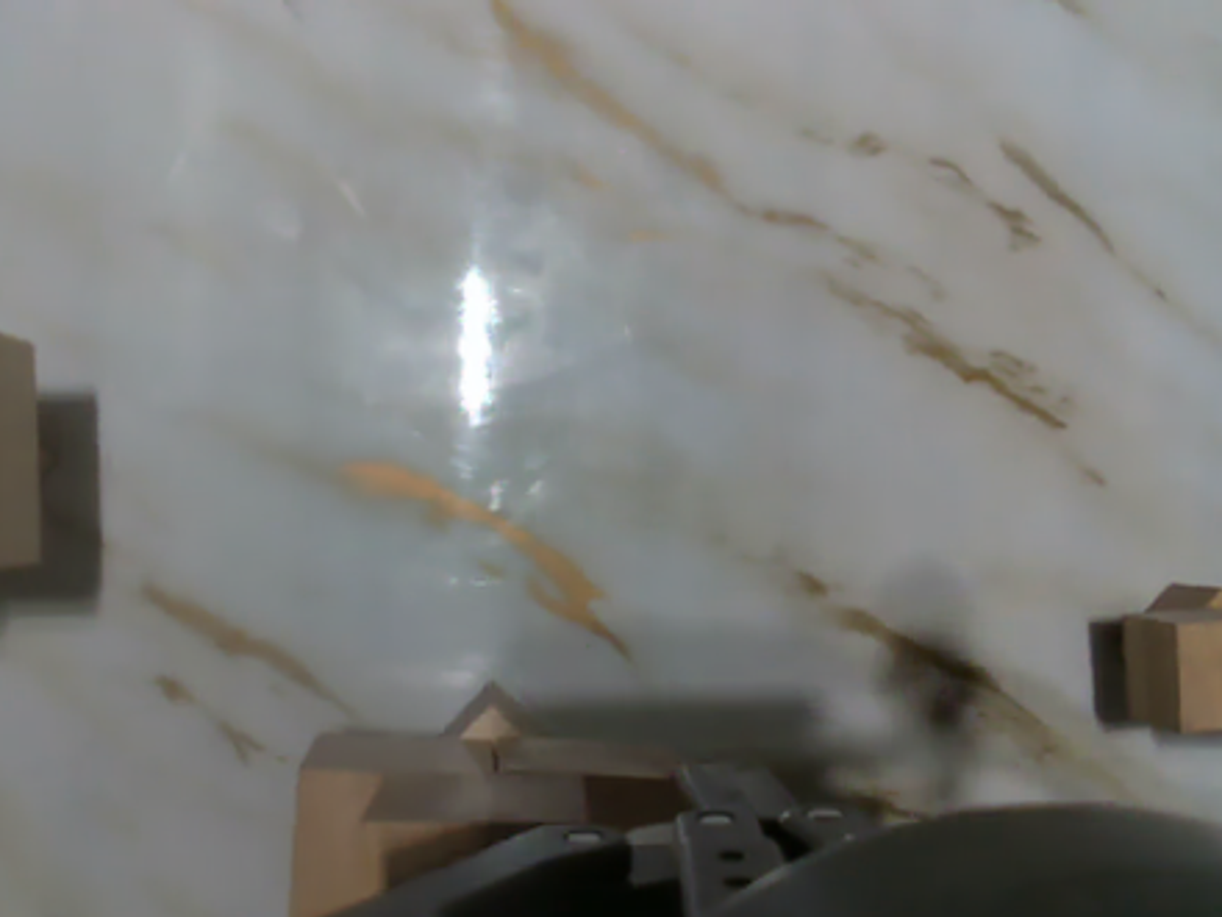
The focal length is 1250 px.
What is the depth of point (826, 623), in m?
0.405
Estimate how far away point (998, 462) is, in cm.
40.6
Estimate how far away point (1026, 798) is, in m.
0.406
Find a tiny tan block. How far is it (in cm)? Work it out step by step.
Pixel: (1178, 640)
Edges: (1177, 612), (1177, 732)
Apparent span = 732 - 612 = 120 px
Physical span: about 3.3 cm
Distance = focal length * physical span / apparent span = 1250 * 3.3 / 120 = 34.4 cm
